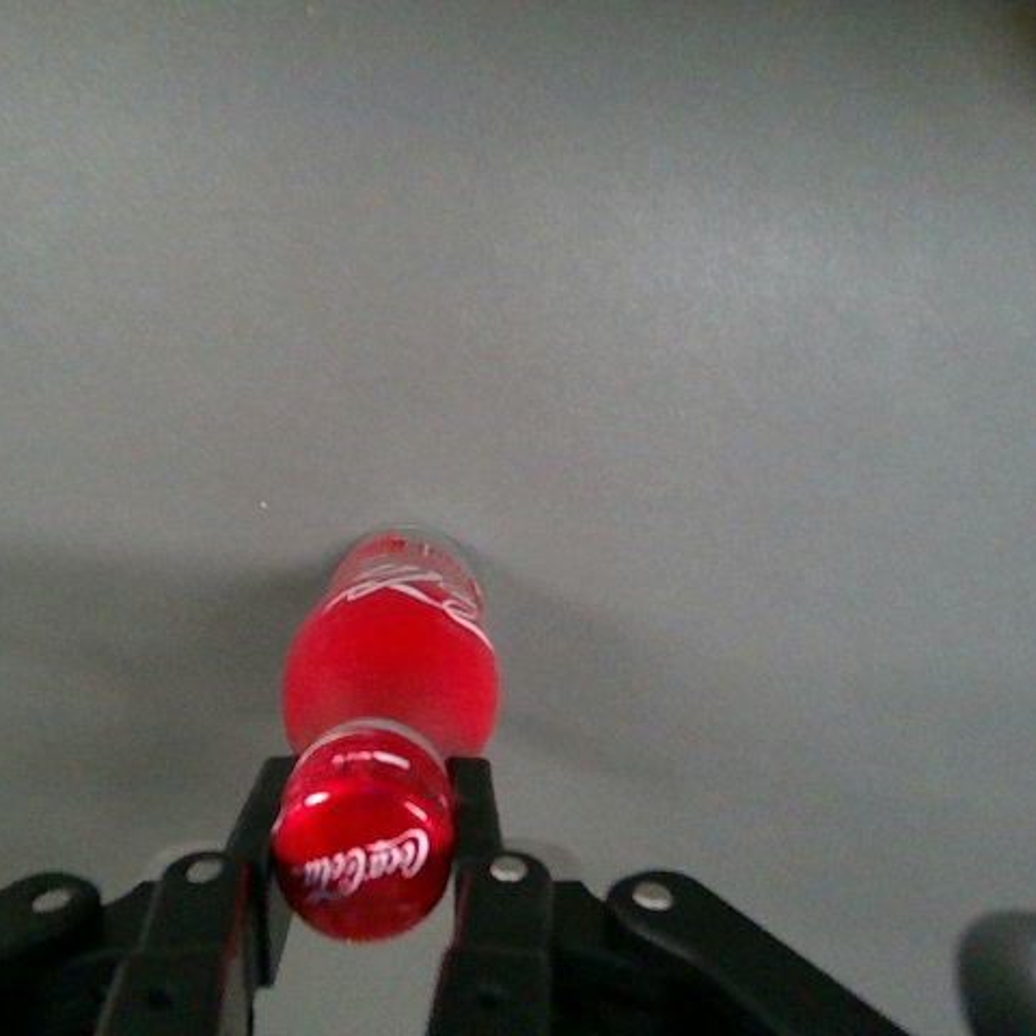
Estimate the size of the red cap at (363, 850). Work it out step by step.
True span ~ 3.2 cm
Edges: (363, 721), (363, 939)
Span in the image = 939 - 721 = 218 px
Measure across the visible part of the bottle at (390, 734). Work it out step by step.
True span ~ 4.2 cm
Edges: (286, 727), (487, 741)
Span in the image = sqrt((487 - 286)**2 + (741 - 727)**2) = 201 px
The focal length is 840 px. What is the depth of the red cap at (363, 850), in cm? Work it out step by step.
Distance = focal length * true span / span in the image = 840 * 3.2 / 218 = 12.3 cm
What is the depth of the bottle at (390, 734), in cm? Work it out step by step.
Distance = focal length * true span / span in the image = 840 * 4.2 / 201 = 17.6 cm
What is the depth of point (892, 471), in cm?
30.0
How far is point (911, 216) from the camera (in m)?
0.290
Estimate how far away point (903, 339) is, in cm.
29.5
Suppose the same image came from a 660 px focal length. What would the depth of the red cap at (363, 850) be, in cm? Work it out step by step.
Distance = focal length * true span / span in the image = 660 * 3.2 / 218 = 9.7 cm
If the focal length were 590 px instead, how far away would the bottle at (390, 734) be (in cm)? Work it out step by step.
Distance = focal length * true span / span in the image = 590 * 4.2 / 201 = 12.3 cm
